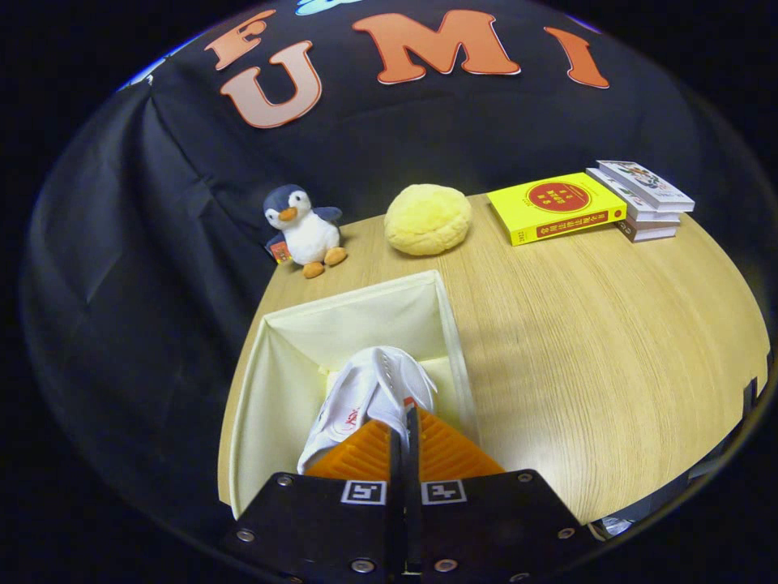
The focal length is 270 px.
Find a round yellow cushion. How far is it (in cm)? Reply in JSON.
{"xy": [428, 219], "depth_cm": 41.9}
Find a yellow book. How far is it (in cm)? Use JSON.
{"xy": [555, 207], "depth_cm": 41.4}
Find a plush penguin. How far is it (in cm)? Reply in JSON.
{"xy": [303, 229], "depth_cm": 50.5}
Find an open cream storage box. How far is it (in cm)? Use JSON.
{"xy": [265, 381], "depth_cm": 22.4}
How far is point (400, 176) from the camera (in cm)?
64.8
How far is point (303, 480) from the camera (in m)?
0.065
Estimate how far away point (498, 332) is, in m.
0.345
